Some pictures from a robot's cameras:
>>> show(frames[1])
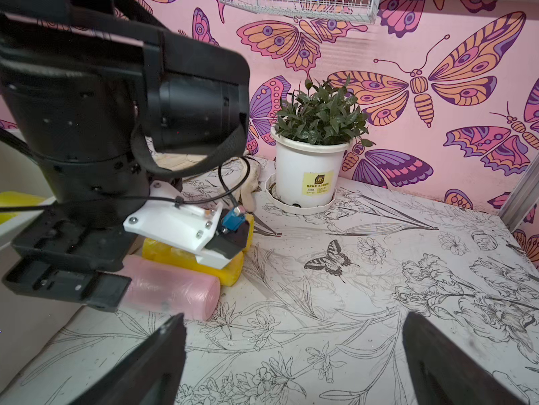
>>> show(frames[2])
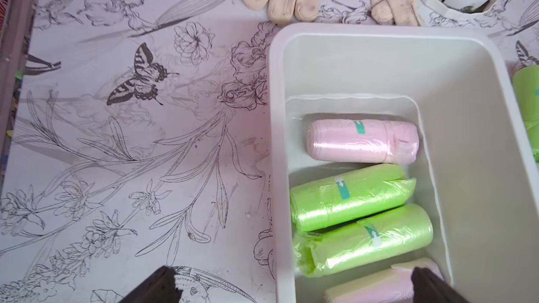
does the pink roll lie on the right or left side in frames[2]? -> right
